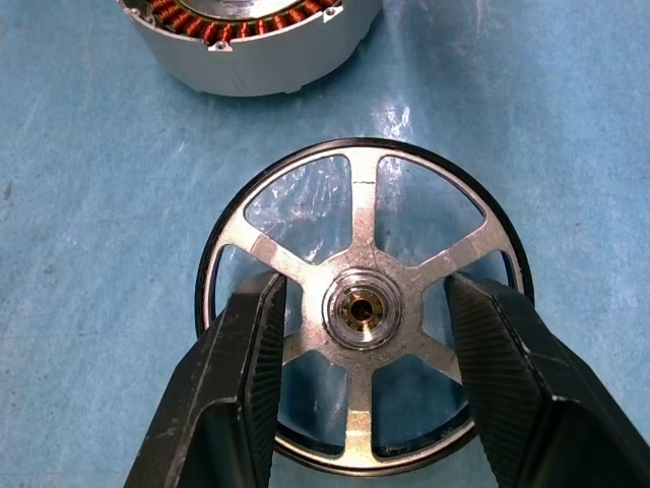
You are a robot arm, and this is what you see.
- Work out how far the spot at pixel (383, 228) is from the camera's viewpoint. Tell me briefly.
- Roughly 12.5 cm from the viewpoint.
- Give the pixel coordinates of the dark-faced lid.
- I'd need a view that shows the dark-faced lid, and this one doesn't.
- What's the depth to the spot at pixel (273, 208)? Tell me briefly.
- Estimated at 13.6 cm.
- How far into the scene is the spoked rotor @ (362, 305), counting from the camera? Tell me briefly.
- Roughly 9.3 cm from the viewpoint.
